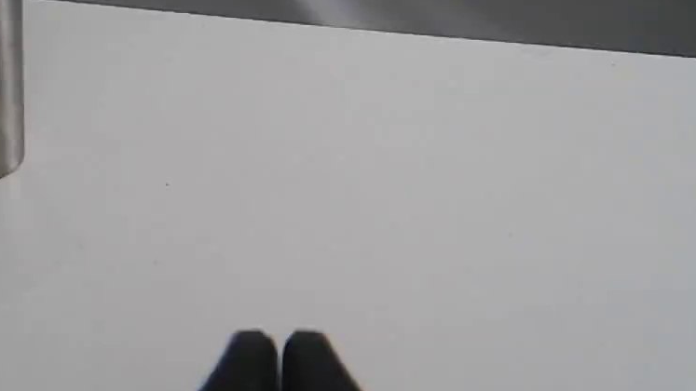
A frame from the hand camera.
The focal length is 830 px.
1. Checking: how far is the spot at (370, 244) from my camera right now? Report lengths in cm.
44.2 cm.
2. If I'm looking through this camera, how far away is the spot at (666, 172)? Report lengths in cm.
55.4 cm.
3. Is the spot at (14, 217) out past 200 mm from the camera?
Yep.
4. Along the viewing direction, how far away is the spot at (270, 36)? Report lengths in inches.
26.0 in.
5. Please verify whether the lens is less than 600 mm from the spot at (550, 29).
Nope.
